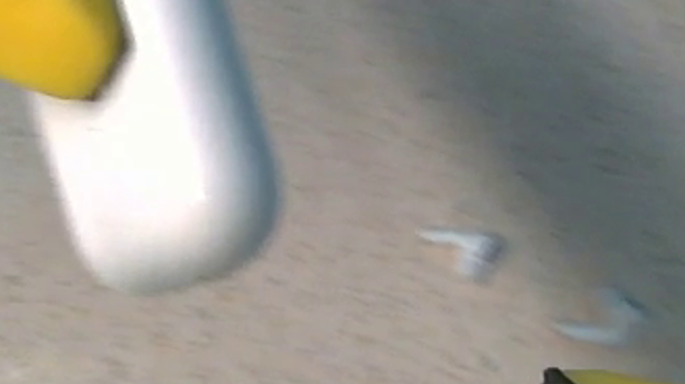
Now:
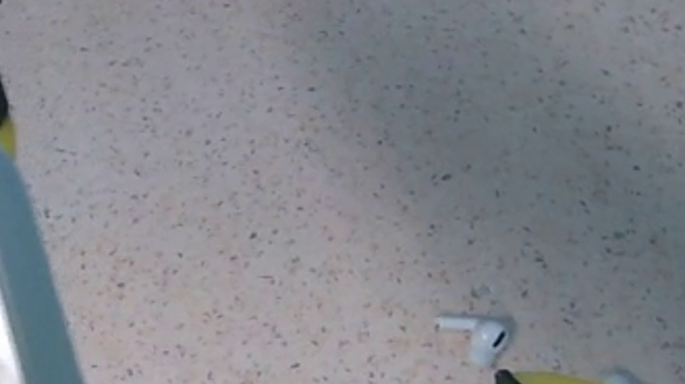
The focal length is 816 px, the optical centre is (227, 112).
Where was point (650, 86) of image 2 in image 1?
[640, 7]
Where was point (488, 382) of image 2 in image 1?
[475, 296]
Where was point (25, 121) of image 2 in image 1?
out of view
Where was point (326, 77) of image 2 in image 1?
out of view
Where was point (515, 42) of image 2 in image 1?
out of view
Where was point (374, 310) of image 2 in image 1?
[357, 225]
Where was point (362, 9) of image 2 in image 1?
out of view
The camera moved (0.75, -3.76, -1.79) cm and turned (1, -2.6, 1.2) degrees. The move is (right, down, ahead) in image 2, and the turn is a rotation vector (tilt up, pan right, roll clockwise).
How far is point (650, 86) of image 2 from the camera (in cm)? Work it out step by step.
Same point in image 1: (640, 7)
Lens distortion: small
Without the rotation = (640, 7) rotated by (-1, 2.6, -1.2) degrees = (684, 10)
Shift in y = 10 - 86 = -76 px
Pixels from centre = 10 - 112 = -102 px
Depth = (focal length * move down - pixels from centre * move ahead) / shift = (816 * (-3.76) - (-102) * (-1.79)) / (-76) = (-3068.16 - 182.58) / (-76) = -3250.74 / (-76) = 42.8 cm
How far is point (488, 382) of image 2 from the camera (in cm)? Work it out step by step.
Same point in image 1: (475, 296)
Lens distortion: small
Without the rotation = (475, 296) rotated by (-1, 2.6, -1.2) degrees = (521, 308)
Shift in y = 308 - 382 = -74 px
Pixels from centre = 308 - 112 = 196 px
Depth = (focal length * move down - pixels from centre * move ahead) / shift = (816 * (-3.76) - 196 * (-1.79)) / (-74) = (-3068.16 - (-350.84)) / (-74) = -2717.32 / (-74) = 36.7 cm
